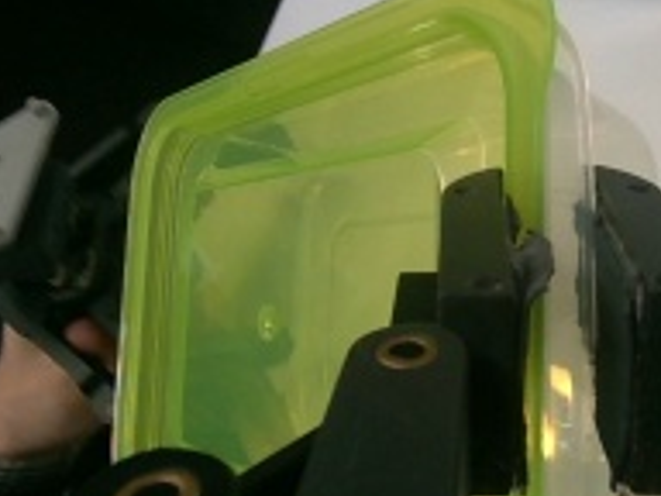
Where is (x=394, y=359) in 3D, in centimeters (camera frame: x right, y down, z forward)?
(0.7, 1.1, 7.5)

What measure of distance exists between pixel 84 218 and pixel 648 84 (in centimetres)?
23.3

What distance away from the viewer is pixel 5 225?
11.43 inches

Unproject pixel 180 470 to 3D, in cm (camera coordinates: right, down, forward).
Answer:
(-1.2, 1.8, 6.6)

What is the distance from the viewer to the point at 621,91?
0.695 ft

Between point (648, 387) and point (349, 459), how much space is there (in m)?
0.034

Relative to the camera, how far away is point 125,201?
1.113 ft

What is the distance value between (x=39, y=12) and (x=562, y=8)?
102.1cm

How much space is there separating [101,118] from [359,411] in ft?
3.930

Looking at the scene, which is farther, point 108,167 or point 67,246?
point 108,167

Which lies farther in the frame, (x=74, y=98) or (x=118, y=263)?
(x=74, y=98)

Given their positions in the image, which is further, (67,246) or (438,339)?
(67,246)

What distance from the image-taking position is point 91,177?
1.143 feet

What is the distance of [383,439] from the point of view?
63 millimetres

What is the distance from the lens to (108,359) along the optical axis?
1.034ft

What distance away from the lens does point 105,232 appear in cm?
33.3

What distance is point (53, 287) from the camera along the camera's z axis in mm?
321

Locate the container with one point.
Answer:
(308,242)
